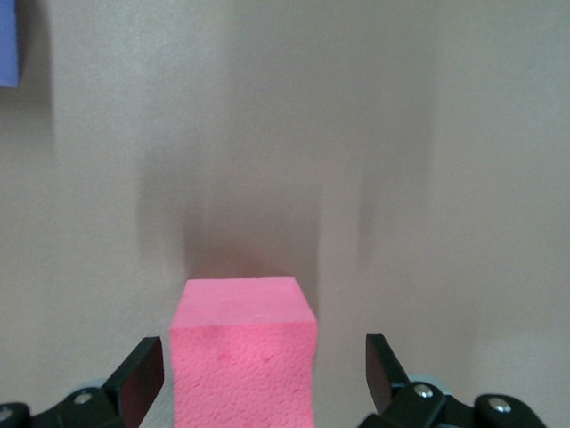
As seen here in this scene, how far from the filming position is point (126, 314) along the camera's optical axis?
184 millimetres

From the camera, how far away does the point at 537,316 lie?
230 millimetres

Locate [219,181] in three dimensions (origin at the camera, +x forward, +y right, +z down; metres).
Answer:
(0.184, -0.036, -0.018)

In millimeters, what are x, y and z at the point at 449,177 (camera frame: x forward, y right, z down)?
(206, 97, -23)

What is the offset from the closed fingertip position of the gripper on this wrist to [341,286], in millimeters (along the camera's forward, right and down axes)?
(39, 43, -18)

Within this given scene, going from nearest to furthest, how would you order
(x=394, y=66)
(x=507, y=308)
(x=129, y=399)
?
1. (x=129, y=399)
2. (x=394, y=66)
3. (x=507, y=308)

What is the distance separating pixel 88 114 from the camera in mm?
167

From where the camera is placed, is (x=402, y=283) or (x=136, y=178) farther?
(x=402, y=283)

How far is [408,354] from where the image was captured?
0.711 ft

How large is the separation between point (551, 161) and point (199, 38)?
0.732ft

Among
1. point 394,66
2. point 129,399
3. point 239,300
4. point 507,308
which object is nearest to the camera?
point 129,399

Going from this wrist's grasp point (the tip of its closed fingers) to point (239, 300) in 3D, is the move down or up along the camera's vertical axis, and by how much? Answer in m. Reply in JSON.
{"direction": "up", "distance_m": 0.020}

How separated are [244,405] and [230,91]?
147 millimetres

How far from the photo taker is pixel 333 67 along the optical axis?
186 mm

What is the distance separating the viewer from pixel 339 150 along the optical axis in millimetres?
193

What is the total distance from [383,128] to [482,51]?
75 mm

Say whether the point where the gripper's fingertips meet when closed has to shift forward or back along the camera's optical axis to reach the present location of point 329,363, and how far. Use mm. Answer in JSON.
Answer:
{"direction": "forward", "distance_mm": 44}

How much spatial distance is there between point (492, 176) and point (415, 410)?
0.545 ft

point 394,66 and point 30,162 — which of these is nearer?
point 30,162

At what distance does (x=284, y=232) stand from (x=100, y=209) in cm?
9.7

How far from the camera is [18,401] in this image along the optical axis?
7.06 inches

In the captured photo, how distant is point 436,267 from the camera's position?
0.696 feet

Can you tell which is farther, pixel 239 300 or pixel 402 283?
pixel 402 283

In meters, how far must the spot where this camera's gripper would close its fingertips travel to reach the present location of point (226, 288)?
0.033

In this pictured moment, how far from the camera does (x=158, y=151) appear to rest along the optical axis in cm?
17.6

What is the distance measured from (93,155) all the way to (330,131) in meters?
0.124

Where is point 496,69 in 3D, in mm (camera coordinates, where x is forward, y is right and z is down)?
(202, 124, -86)
